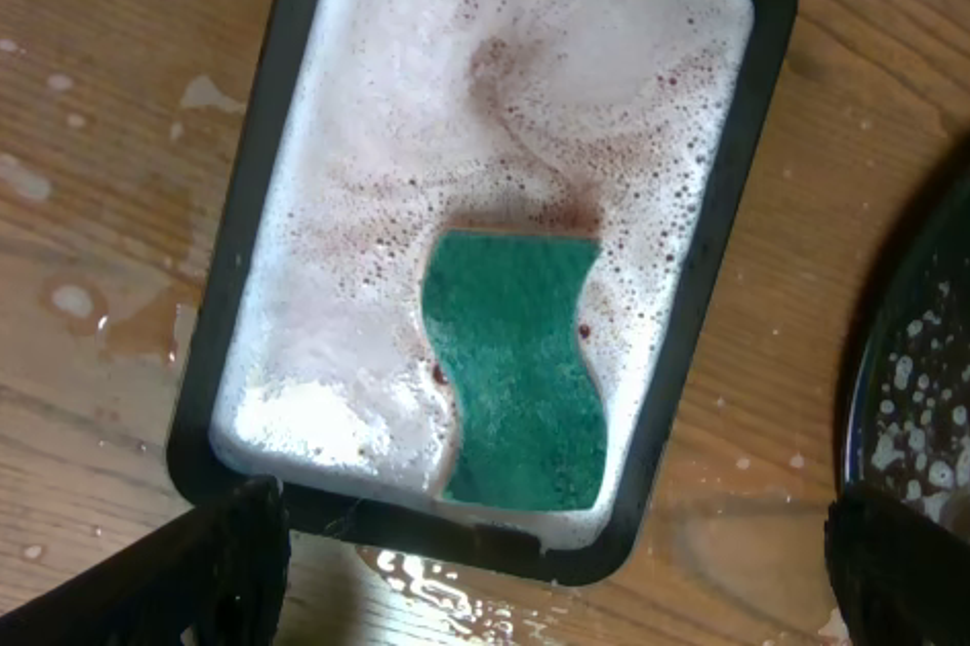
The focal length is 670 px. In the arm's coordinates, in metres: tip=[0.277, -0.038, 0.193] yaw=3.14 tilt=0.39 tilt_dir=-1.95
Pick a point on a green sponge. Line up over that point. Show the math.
Green sponge: pixel (505, 277)
Spot straight below the gripper: (490, 318)
Error right in the picture ≈ 0.006 m
Error up in the picture ≈ 0.016 m
Picture right, in the arm's axes = (cos(yaw), sin(yaw)) = (cos(3.14), sin(3.14)) = (-1.000, 0.002)
Picture up, in the arm's axes = (-sin(yaw), cos(yaw)) = (-0.002, -1.000)
Move = error right · picture right + error up · picture up = 0.006 · (-1.000, 0.002) + 0.016 · (-0.002, -1.000) = (-0.006, -0.016) m
Target = tip + move = (0.277, -0.038) + (-0.006, -0.016) = (0.271, -0.054) m
Distance to move = √((-0.006)² + (-0.016)²) = 0.017 m
Lined up to begin with (within 0.02 m)? 0.017 < 0.02, so yes
